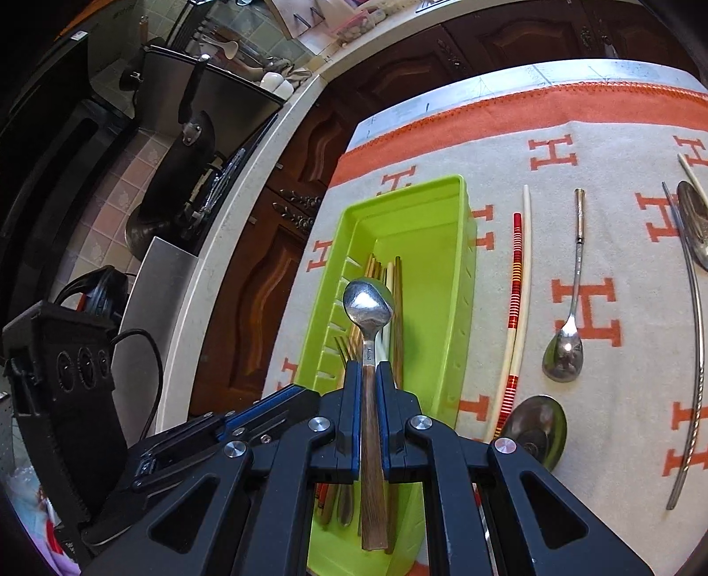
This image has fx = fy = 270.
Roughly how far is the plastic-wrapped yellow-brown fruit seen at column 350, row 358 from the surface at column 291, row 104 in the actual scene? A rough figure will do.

plastic-wrapped yellow-brown fruit not visible

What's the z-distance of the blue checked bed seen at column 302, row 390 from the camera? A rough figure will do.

not found

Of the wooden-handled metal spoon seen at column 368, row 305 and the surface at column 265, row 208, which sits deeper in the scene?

the surface at column 265, row 208

